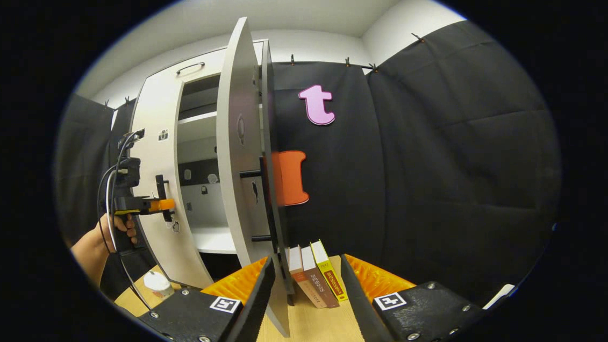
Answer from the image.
[INFO] the spot at column 427, row 214 distance to camera: 63.3 cm
[INFO] measured distance the spot at column 214, row 291 to the spot at column 393, row 129: 100.5 cm
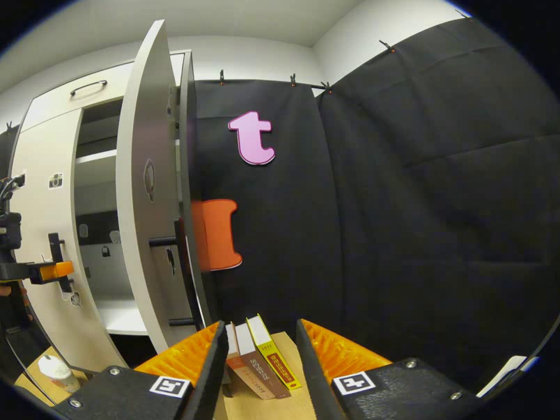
[INFO] the spot at column 246, row 136 distance to camera: 86.2 cm
[INFO] measured distance the spot at column 168, row 342 to the spot at column 217, row 95: 103.8 cm
